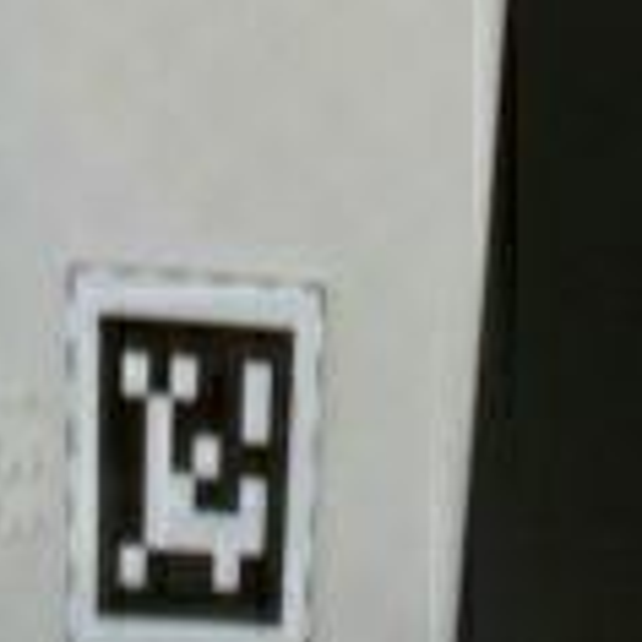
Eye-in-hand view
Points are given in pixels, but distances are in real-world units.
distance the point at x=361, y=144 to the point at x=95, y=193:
1 inch
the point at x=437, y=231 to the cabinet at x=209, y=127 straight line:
1 inch
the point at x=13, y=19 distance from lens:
3 inches
